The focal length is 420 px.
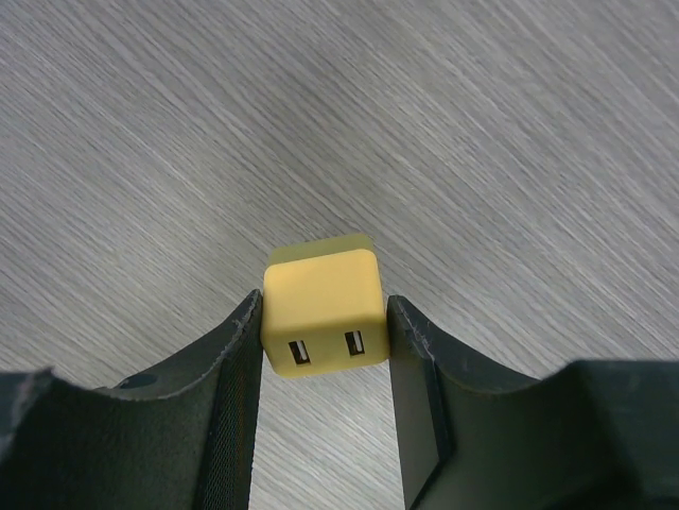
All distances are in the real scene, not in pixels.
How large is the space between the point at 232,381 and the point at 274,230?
11.6cm

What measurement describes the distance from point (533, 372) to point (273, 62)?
204 mm

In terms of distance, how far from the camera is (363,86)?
0.198 metres

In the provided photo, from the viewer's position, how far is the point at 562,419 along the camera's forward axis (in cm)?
4.5

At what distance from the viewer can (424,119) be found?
0.659ft

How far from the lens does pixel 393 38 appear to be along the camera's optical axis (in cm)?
19.6

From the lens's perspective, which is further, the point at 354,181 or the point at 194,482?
the point at 354,181

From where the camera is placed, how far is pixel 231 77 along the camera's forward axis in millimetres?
194

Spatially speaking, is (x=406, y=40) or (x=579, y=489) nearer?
(x=579, y=489)

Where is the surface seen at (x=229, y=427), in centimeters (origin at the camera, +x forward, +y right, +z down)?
(9.2, -2.5, 3.8)

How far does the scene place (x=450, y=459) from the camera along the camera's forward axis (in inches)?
2.91

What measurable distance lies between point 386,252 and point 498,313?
0.067 meters

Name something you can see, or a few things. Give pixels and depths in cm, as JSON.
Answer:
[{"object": "small yellow plug cube", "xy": [321, 298], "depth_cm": 13.3}]

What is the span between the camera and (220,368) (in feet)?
0.280

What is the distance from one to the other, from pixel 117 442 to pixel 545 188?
0.213 metres

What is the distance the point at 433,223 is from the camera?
0.207m

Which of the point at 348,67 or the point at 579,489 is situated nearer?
the point at 579,489

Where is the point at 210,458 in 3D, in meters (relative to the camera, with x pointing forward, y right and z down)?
(0.078, -0.024, 0.038)
